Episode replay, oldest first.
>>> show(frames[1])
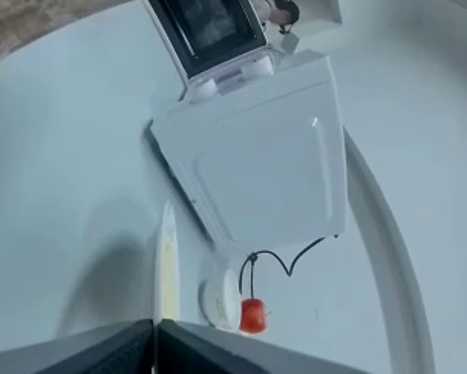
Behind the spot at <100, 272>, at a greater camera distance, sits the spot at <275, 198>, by 20.2 cm.
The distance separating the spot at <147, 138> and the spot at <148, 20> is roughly 44.7 cm.
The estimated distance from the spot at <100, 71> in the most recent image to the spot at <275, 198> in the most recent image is 31.4 cm.
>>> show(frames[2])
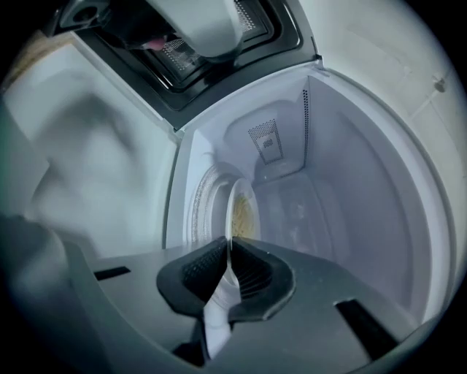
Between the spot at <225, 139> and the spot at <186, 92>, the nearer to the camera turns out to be the spot at <186, 92>.
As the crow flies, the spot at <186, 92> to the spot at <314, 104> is 19.7 cm.
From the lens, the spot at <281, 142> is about 22.9 cm away.
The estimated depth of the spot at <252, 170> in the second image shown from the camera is 31.2 cm.
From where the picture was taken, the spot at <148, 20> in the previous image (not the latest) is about 54.4 cm away.
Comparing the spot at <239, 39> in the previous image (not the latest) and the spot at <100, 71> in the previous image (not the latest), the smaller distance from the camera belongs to the spot at <100, 71> in the previous image (not the latest).
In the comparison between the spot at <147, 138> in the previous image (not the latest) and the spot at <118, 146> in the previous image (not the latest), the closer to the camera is the spot at <118, 146> in the previous image (not the latest).
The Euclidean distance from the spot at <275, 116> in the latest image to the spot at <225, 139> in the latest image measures 9.6 cm.
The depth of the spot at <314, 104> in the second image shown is 12.8 cm.
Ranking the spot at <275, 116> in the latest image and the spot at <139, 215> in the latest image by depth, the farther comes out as the spot at <275, 116> in the latest image.
